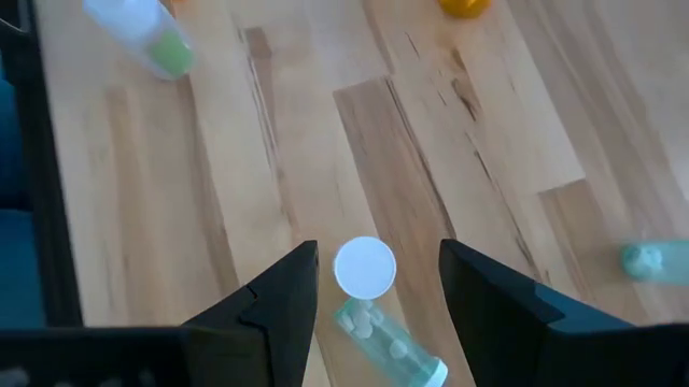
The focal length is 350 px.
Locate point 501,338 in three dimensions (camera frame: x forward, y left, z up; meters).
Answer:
(0.072, -0.031, -0.030)

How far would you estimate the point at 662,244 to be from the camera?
0.665 ft

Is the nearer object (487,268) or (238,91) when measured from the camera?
(487,268)

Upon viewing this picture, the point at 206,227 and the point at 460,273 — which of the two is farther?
the point at 206,227

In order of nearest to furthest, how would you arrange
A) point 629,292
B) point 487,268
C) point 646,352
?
point 646,352
point 487,268
point 629,292

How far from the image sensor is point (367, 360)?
0.201 meters

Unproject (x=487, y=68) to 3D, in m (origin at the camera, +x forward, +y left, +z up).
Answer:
(0.224, -0.089, 0.082)

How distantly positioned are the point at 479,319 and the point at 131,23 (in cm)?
21.2

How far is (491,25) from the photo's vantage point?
0.228m

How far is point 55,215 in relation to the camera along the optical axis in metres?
0.219

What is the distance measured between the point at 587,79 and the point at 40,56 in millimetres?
363

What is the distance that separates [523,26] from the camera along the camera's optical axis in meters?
0.228

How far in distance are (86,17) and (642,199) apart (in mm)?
382

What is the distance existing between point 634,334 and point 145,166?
0.246m

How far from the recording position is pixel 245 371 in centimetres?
5.0

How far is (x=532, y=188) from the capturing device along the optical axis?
21.2cm

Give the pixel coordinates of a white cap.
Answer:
[369, 289]

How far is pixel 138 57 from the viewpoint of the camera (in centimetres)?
20.4
